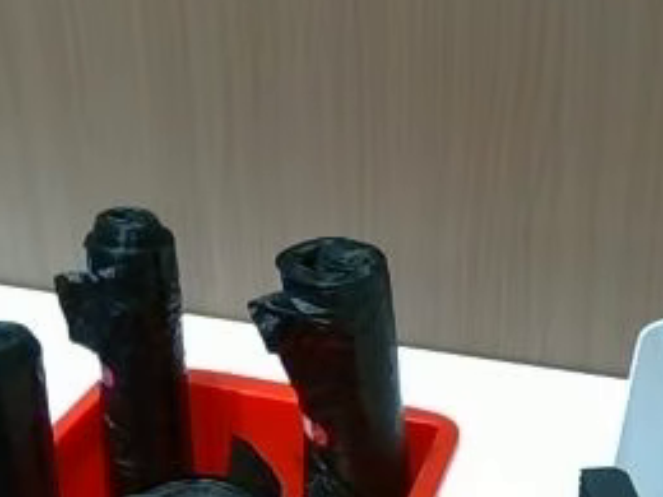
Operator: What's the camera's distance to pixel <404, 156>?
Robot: Somewhere near 61.6 centimeters.
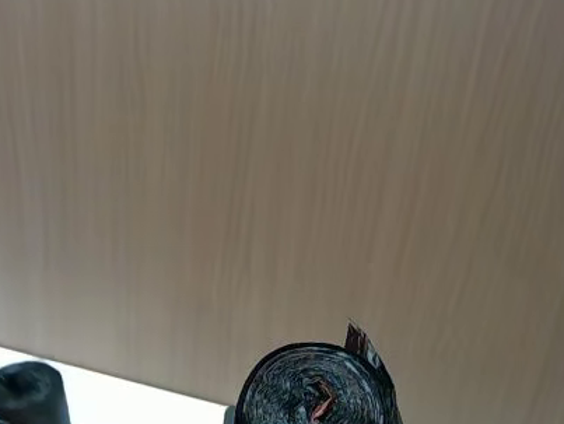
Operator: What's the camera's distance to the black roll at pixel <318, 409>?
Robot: Somewhere near 12.7 centimeters.
